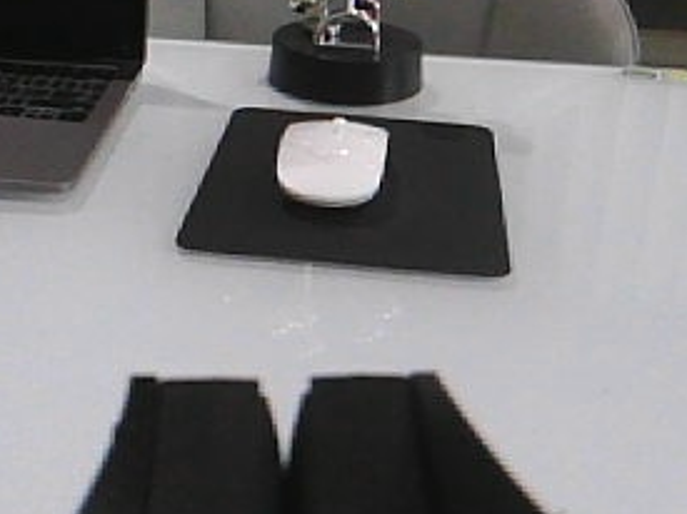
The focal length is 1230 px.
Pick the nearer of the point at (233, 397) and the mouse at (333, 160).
point at (233, 397)
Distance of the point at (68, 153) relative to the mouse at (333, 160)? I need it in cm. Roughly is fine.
15
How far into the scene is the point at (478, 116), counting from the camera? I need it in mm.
807
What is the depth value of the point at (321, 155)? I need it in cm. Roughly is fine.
66
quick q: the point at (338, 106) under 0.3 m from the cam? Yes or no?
No
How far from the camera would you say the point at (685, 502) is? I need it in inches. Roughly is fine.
18
